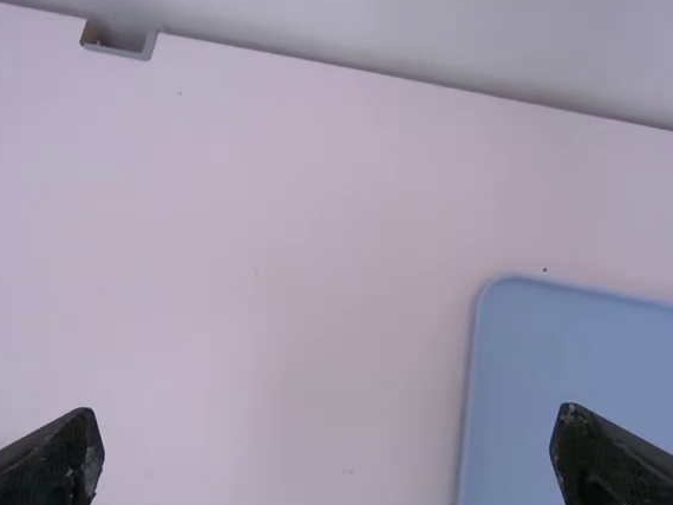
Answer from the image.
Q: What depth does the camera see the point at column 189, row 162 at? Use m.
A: around 0.394 m
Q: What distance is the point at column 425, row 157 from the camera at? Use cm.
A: around 41.8 cm
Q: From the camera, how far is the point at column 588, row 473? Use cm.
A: around 8.2 cm
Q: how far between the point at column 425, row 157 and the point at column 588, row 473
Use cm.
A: around 36.0 cm
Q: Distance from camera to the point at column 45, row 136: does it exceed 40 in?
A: no
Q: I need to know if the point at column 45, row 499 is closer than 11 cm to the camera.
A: yes
